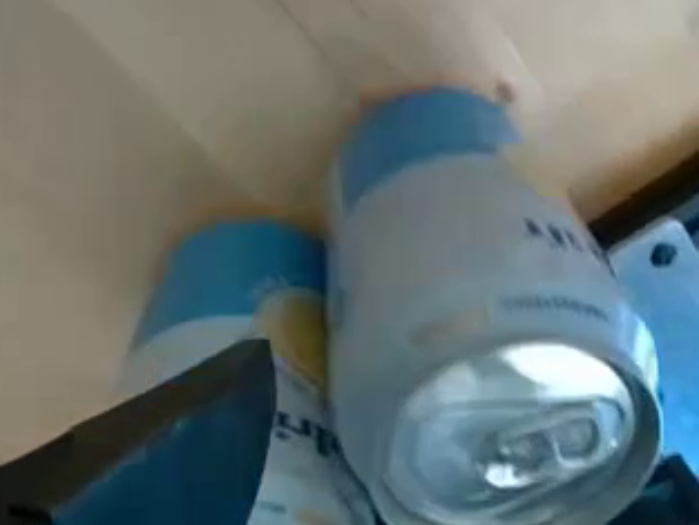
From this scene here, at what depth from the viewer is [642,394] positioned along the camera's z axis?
12.7 cm

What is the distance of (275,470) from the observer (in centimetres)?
15.1

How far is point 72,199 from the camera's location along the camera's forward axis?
0.232 metres

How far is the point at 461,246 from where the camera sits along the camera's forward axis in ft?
0.463

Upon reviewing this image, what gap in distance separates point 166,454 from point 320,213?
16.1 centimetres

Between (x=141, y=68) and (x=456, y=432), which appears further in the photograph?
(x=141, y=68)

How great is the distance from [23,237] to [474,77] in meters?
0.146

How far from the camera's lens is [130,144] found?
22.4 centimetres

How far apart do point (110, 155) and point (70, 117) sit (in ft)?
0.048

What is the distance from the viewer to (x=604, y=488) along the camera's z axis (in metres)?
0.135

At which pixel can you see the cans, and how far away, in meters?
(503, 380), 0.124 meters

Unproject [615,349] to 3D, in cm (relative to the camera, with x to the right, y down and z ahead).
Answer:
(4.7, 1.5, 12.3)

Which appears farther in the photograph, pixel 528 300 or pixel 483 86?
pixel 483 86

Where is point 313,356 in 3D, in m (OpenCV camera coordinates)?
(-0.008, 0.023, 0.183)

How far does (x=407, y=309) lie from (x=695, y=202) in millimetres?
140

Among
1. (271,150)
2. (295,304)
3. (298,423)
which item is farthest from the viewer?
(271,150)

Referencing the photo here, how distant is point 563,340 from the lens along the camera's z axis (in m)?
0.121

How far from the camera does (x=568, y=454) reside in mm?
131
